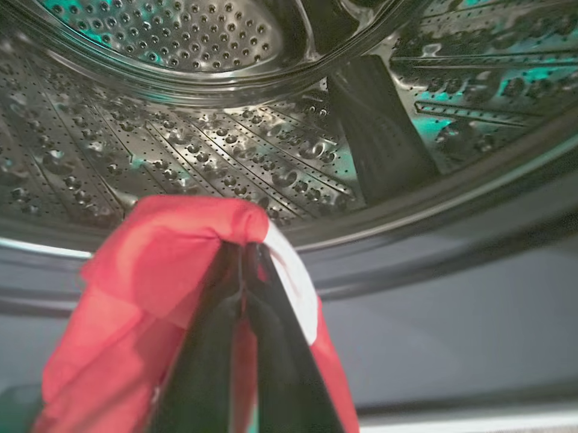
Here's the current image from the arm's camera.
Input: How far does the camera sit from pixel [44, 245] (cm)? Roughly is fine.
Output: Pixel [44, 245] sits about 14 centimetres away.
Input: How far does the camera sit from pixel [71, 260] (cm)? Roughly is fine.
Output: Pixel [71, 260] sits about 14 centimetres away.
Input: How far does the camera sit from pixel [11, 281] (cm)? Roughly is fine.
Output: Pixel [11, 281] sits about 12 centimetres away.
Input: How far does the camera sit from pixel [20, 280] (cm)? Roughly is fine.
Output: Pixel [20, 280] sits about 13 centimetres away.
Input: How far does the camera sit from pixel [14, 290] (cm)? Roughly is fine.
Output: Pixel [14, 290] sits about 12 centimetres away.
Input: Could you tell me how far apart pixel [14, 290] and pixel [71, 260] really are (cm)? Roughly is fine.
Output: Straight line: 3 centimetres.
